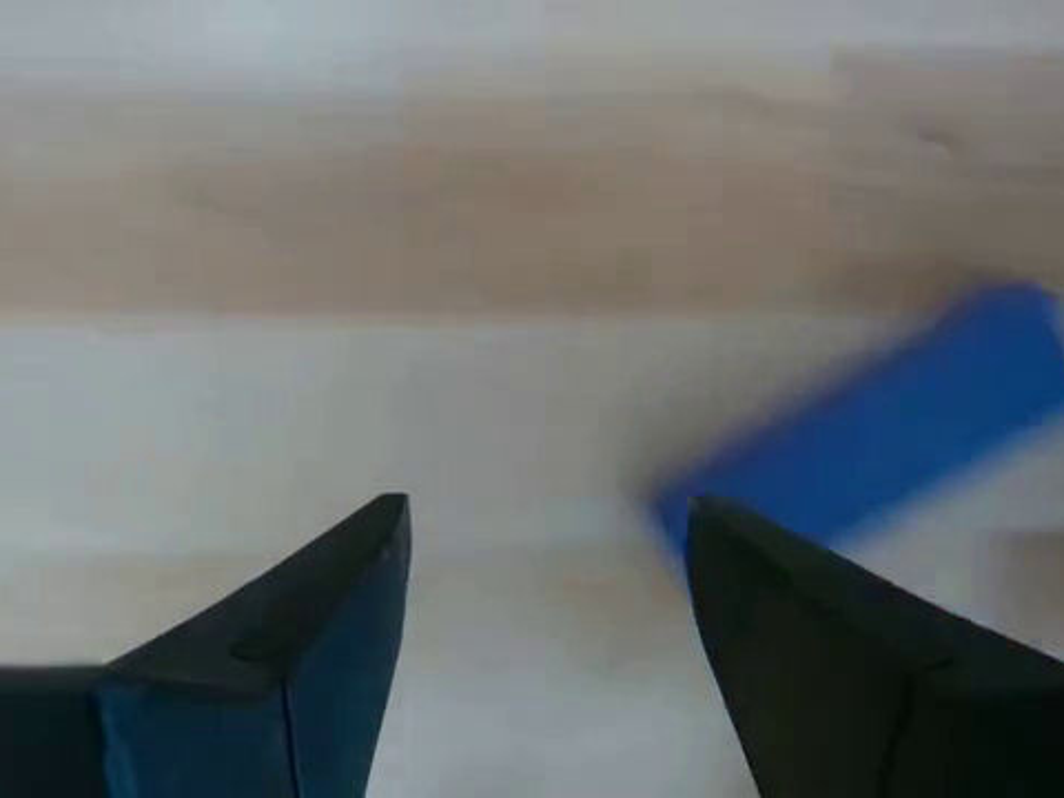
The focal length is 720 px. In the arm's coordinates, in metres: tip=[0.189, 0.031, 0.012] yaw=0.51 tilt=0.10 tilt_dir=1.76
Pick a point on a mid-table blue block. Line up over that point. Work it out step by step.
Mid-table blue block: at (896, 422)
Where the gripper would land: (532, 458)
Offset right in the picture: about 0.073 m
Offset up in the picture: about 0.006 m
Picture right, in the arm's axes = (cos(yaw), sin(yaw)) = (cos(0.51), sin(0.51)) = (0.873, 0.488)
Picture up, in the arm's axes = (-sin(yaw), cos(yaw)) = (-0.488, 0.873)
Move = offset right * picture right + offset up * picture up = 0.073 * (0.873, 0.488) + 0.006 * (-0.488, 0.873) = (0.061, 0.041) m
New position = tip + move = (0.189, 0.031) + (0.061, 0.041) = (0.250, 0.072) m
Distance to move = sqrt(0.061^2 + 0.041^2) = 0.073 m
Already lined up (within 0.02 m)? 0.073 >= 0.02, so no
